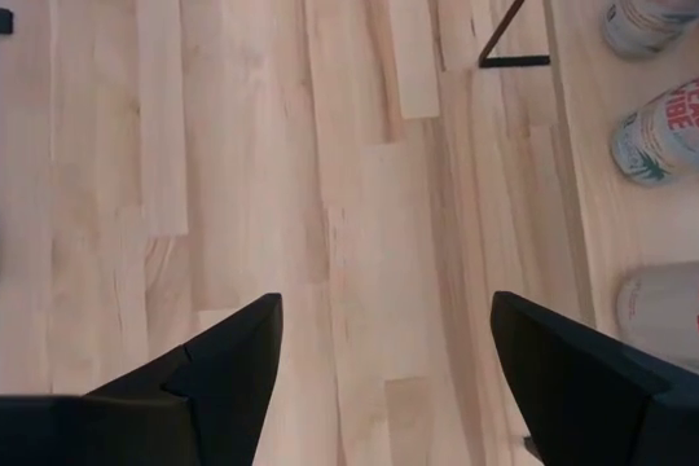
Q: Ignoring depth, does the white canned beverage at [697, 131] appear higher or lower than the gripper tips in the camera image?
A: The white canned beverage at [697, 131] is higher in the camera image.
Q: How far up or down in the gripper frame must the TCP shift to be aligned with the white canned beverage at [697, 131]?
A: The TCP, moving up or down in the tool frame to center on the white canned beverage at [697, 131], needs to go 29 millimetres up.
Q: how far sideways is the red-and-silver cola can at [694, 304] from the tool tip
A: Just about 170 millimetres to the right.
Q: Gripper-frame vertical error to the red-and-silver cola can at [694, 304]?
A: The gripper's vertical error to the red-and-silver cola can at [694, 304], expressed in its own frame, is 56 millimetres down.
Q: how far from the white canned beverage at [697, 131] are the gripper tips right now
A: About 228 millimetres from the white canned beverage at [697, 131].
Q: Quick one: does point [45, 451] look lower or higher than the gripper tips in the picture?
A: In the picture, point [45, 451] appears lower than the gripper tips.
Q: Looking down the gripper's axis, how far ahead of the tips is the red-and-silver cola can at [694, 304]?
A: About 99 millimetres.
